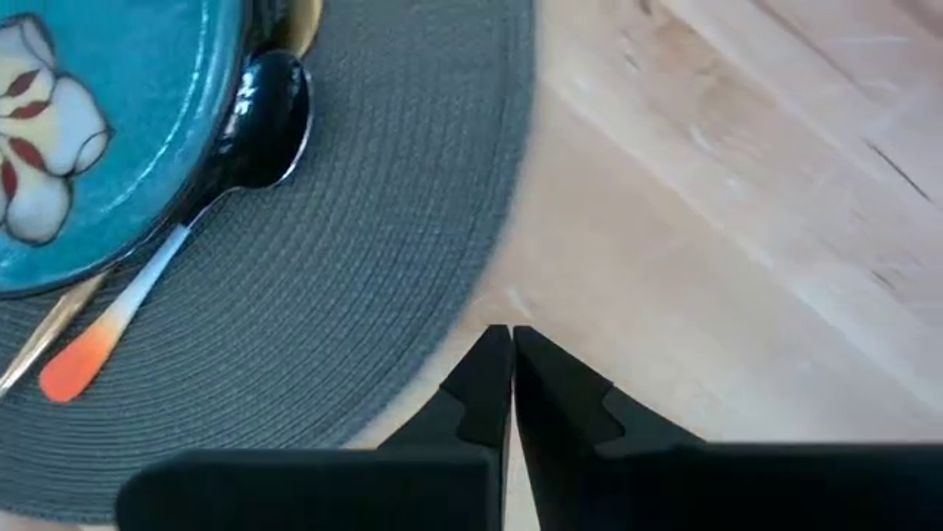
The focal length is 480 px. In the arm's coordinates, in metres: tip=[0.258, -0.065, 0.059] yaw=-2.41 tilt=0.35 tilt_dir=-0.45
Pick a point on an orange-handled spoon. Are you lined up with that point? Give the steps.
Orange-handled spoon: at (176, 242)
Where the gripper would land: (520, 309)
Error right in the image ≈ -0.135 m
Error up in the image ≈ 0.025 m
Image right, in the arm's axes = (cos(yaw), sin(yaw)) = (cos(-2.41), sin(-2.41)) = (-0.744, -0.668)
Image up, in the arm's axes = (-sin(yaw), cos(yaw)) = (0.668, -0.744)
Move = error right · image right + error up · image up = -0.135 · (-0.744, -0.668) + 0.025 · (0.668, -0.744) = (0.117, 0.072) m
New position = tip + move = (0.258, -0.065) + (0.117, 0.072) = (0.375, 0.007) m
Distance to move = √(0.117² + 0.072²) = 0.137 m
Lined up (within 0.02 m)? 0.137 ≥ 0.02, so no
